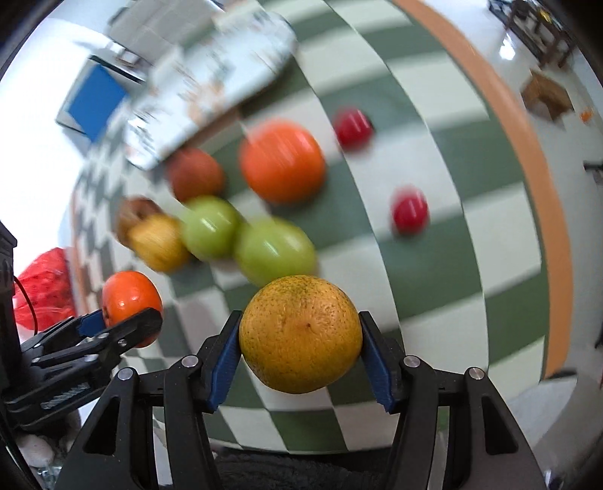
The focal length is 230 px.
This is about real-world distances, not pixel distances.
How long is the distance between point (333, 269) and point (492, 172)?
15.9 cm

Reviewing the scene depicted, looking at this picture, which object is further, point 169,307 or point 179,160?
point 169,307

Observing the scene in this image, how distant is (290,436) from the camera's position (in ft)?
0.681

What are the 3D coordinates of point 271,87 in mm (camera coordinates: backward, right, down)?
(-187, -28, -166)

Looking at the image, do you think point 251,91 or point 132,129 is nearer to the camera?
point 251,91

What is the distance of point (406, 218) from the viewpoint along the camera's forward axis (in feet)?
0.485

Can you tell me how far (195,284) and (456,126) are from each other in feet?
0.954

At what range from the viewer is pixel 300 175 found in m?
0.156

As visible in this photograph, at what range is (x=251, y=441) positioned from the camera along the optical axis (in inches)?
8.98

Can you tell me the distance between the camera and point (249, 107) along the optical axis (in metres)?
0.196

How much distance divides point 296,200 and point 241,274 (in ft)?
0.280

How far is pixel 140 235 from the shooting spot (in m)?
0.183

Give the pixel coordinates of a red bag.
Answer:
[45,290]

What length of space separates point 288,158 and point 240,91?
0.118m

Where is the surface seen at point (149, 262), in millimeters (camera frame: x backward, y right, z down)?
(-191, -145, 7)

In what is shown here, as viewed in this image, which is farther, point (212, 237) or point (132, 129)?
point (132, 129)

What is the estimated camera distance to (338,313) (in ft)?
0.288

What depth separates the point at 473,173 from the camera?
5.40 inches
